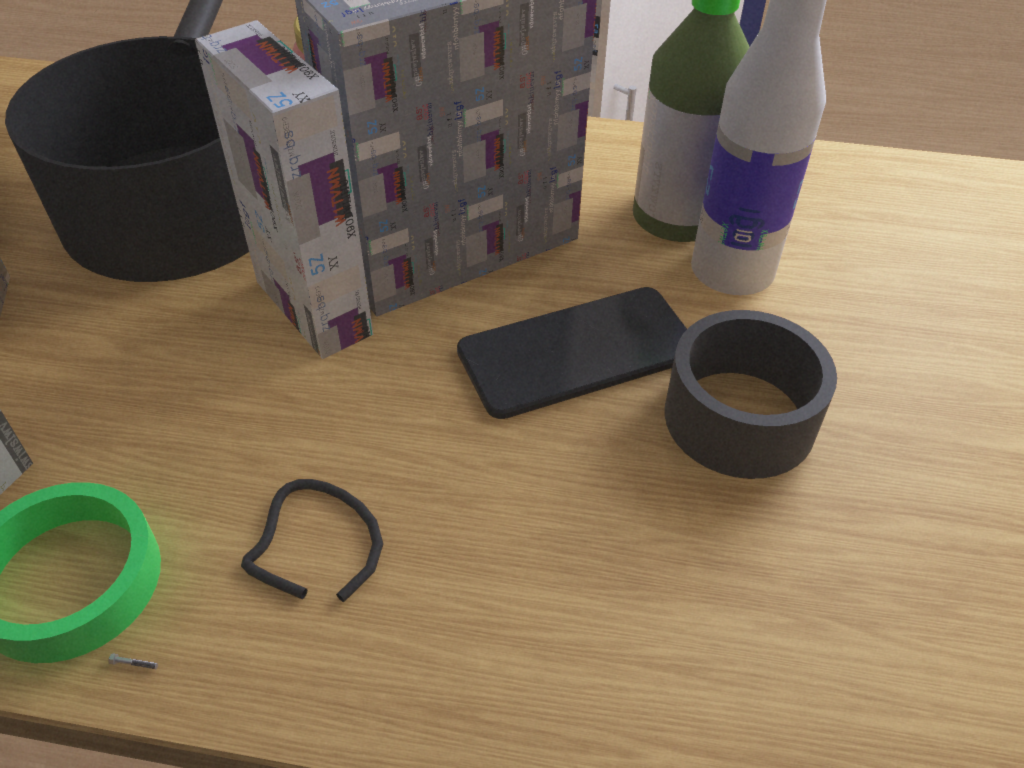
Query: What is the distance between the camera and the pot at <125, 127>?
Result: approx. 72.6 centimeters
Query: What depth does the camera see point <317, 268> at?
Result: approx. 54.9 centimeters
Query: Am I right that the bottle at <685, 118> is closer to the camera than point <653, 0>, or not? (yes/no)
Result: yes
Query: Using depth, how far is the pot at <125, 127> from point <317, 268>?
Result: approx. 29.0 centimeters
Query: Of point <835, 27> and point <253, 131>, which lies nearer to the camera?
Result: point <253, 131>
Query: whether point <467, 121> is farther from the viewer than point <569, 238>
(yes/no)
Result: no
Query: So how far away from us is the box at <290, 182> in this picture?
Result: approx. 49.9 centimeters
